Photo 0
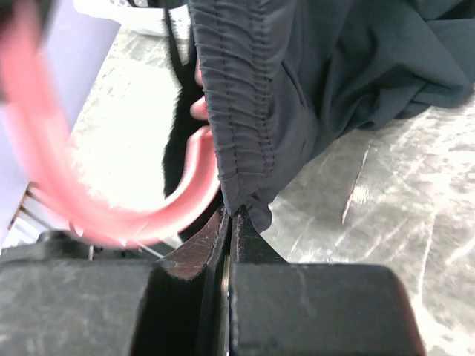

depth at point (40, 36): 11.9 cm
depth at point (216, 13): 11.9 cm
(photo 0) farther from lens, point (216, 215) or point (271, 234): point (271, 234)
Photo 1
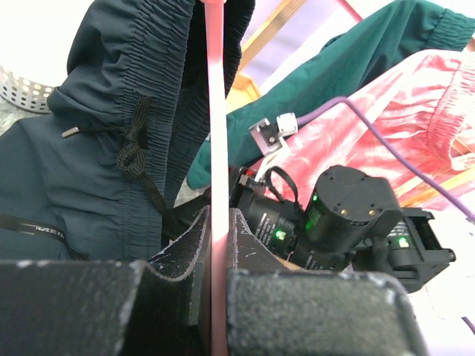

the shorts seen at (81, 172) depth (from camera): 20.5 cm
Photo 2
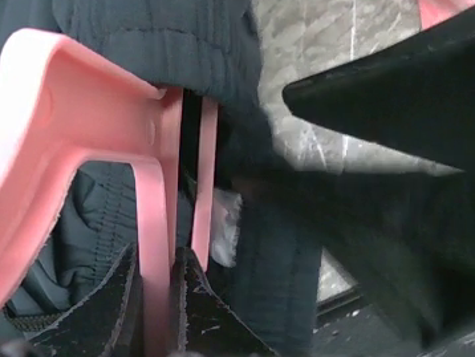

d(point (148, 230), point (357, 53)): 33.3 cm
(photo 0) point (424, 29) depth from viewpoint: 27.4 cm
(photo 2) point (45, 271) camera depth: 20.4 cm
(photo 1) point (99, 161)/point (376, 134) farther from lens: point (376, 134)
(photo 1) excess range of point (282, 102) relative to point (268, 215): 16.0 cm
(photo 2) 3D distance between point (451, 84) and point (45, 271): 16.0 cm
